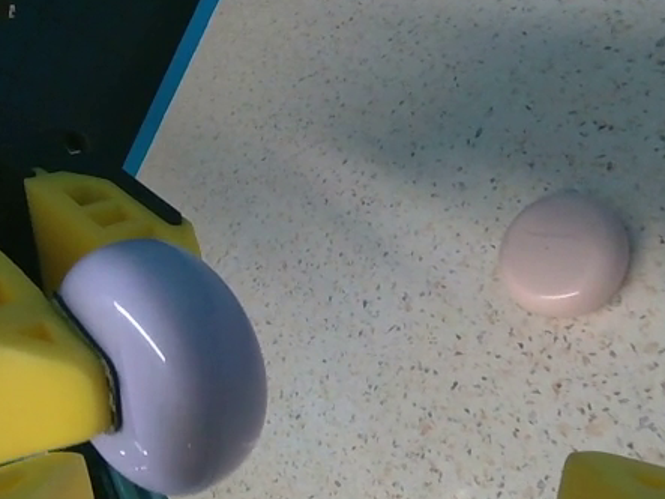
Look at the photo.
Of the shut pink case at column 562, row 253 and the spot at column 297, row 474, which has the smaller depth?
The shut pink case at column 562, row 253
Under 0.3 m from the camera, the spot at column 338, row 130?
No
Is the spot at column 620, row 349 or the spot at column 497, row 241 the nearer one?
The spot at column 620, row 349
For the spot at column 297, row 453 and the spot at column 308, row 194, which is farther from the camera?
The spot at column 308, row 194
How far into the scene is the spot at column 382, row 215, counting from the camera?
Around 0.329 m
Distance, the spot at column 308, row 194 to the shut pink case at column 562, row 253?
Around 0.194 m
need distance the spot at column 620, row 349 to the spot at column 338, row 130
Around 0.225 m
